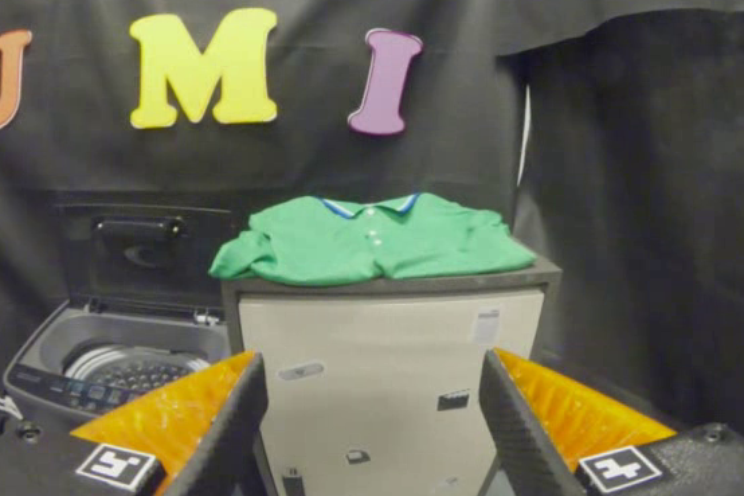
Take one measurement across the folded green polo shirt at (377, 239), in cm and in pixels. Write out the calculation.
True size ~ 35.9 cm
Edges: (222, 245), (511, 235)
Apparent size = sqrt((511 - 222)**2 + (245 - 235)**2) = 289 px
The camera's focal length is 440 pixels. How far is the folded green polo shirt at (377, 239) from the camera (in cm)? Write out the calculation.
Distance = focal length * true size / apparent size = 440 * 35.9 / 289 = 54.7 cm
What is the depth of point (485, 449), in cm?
55.7
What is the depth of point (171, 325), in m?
0.724
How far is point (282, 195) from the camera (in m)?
1.078
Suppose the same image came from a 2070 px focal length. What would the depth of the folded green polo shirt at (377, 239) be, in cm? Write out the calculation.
Distance = focal length * true size / apparent size = 2070 * 35.9 / 289 = 257.1 cm
